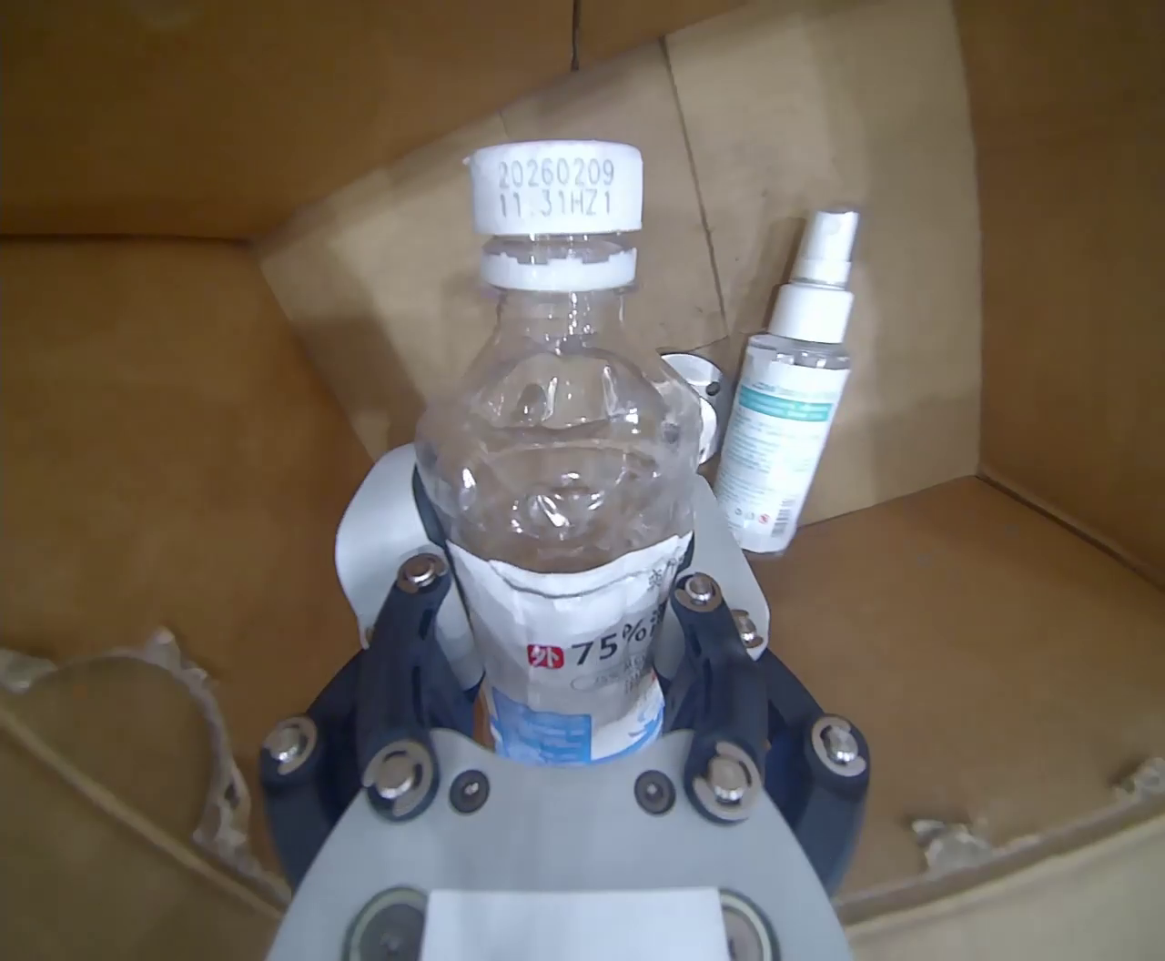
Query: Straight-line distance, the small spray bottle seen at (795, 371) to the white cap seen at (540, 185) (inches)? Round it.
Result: 5 inches or so.
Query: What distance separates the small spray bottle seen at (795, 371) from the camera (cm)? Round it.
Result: 16 centimetres, roughly.
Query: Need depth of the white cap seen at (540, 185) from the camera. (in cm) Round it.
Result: It's 7 centimetres away.
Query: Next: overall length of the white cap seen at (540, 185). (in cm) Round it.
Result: About 3 centimetres.
